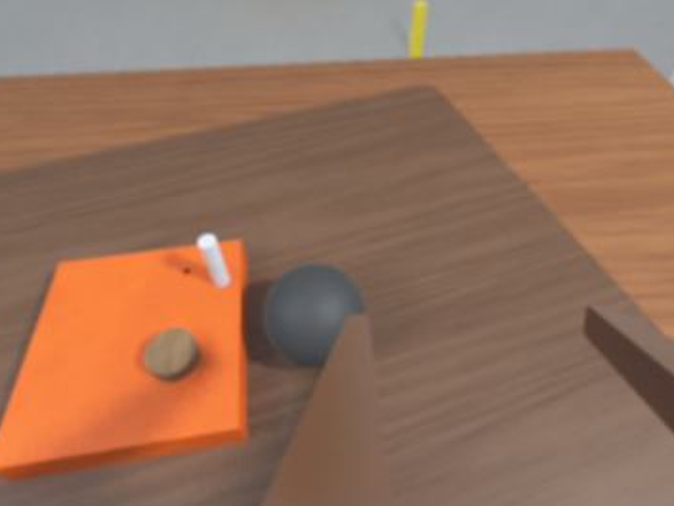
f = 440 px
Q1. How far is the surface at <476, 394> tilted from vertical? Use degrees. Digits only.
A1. 90

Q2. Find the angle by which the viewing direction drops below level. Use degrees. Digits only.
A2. 52

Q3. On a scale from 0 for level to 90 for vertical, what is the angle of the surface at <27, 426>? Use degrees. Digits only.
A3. 0

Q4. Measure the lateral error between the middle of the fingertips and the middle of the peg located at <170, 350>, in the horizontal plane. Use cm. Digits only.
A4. 13

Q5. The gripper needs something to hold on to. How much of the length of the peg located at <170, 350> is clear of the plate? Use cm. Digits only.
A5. 1

